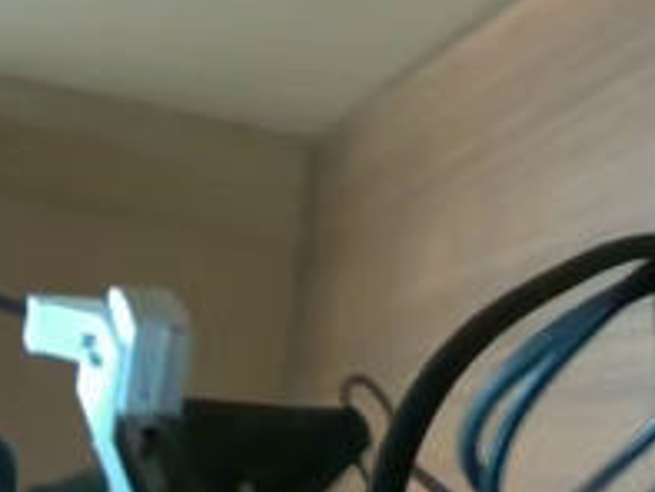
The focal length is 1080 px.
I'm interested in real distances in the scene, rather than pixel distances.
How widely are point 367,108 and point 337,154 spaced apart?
8.3cm

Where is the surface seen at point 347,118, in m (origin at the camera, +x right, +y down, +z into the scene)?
(0.021, -0.128, 1.072)

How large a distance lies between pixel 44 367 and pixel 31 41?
31.0 centimetres

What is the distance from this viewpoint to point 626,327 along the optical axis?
575mm

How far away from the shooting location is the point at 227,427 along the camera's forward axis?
0.434 metres

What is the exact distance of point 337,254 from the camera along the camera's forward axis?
3.430 ft

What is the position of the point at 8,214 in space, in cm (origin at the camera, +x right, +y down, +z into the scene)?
(-31.1, -3.2, 107.6)

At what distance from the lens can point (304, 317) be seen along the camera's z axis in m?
1.118

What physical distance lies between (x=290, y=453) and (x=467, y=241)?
360mm

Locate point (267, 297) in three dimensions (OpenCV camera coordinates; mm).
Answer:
(-61, 52, 1140)

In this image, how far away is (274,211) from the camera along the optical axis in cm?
115.2

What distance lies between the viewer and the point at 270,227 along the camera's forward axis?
1.150 meters

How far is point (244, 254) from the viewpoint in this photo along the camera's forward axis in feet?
3.734

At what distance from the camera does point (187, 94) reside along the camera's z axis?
107.0 cm

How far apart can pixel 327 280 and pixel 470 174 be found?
29.6 centimetres

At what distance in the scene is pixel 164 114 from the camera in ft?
3.693
